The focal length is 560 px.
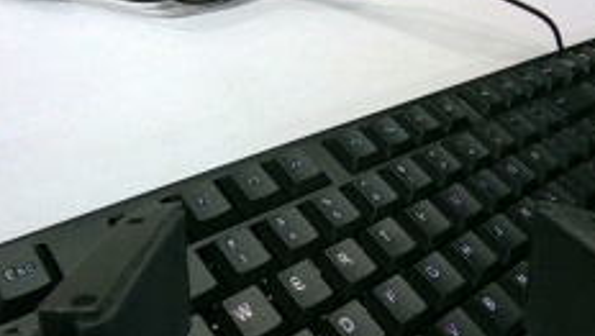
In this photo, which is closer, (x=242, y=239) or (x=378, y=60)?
(x=242, y=239)

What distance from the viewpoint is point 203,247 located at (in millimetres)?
169

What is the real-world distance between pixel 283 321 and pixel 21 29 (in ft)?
0.634

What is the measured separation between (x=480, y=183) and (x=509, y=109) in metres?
0.070

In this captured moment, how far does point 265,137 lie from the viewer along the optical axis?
24.2 centimetres

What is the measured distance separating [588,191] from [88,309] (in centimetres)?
21.9

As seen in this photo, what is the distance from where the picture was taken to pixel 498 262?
190 millimetres

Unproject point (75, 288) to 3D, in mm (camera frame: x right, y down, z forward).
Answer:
(-28, 16, 71)

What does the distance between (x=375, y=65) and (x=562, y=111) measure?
0.322ft

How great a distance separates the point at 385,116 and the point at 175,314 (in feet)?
0.512

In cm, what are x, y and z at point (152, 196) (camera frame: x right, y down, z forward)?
(-4.6, 0.9, 17.9)

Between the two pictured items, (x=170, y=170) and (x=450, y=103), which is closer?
(x=170, y=170)

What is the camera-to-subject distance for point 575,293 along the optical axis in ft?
0.284

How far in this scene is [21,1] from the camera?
0.909 feet

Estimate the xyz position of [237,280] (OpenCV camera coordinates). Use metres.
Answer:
(-0.017, 0.033, 0.161)

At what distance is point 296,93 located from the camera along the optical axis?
270 mm

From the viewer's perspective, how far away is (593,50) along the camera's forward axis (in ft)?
1.080

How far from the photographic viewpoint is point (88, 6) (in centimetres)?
28.6

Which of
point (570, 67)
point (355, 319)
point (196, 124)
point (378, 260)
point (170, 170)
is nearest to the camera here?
point (355, 319)

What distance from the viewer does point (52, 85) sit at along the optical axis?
237mm

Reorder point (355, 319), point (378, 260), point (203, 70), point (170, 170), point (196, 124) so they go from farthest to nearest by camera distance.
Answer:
point (203, 70) > point (196, 124) > point (170, 170) > point (378, 260) > point (355, 319)

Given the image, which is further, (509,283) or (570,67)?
(570,67)

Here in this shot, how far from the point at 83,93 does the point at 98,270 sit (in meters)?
0.178
